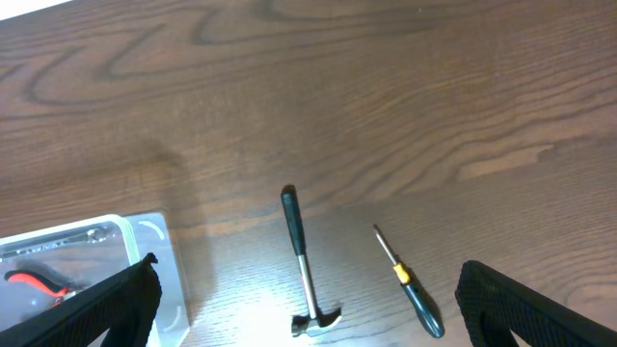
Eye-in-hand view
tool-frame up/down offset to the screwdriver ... 0.223 meters down.
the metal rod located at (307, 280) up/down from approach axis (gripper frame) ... 0.219 meters down.
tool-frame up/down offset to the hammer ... 0.267 meters down.
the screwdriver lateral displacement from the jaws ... 0.134 meters right.
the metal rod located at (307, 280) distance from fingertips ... 0.318 meters.
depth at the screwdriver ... 0.380 meters.
